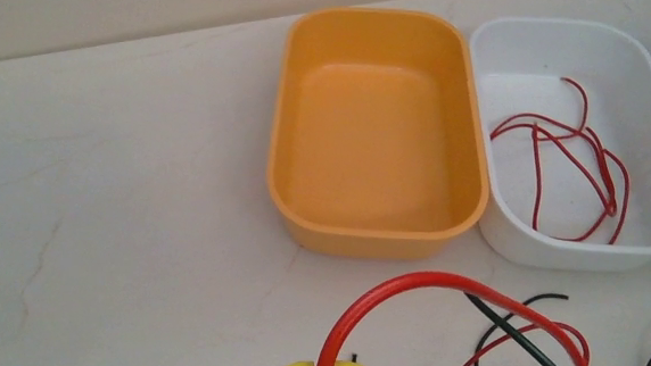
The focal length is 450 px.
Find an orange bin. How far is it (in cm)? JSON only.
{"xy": [377, 175], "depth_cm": 40.4}
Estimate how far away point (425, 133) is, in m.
0.429
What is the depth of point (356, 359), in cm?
32.9
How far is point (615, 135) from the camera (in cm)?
42.2
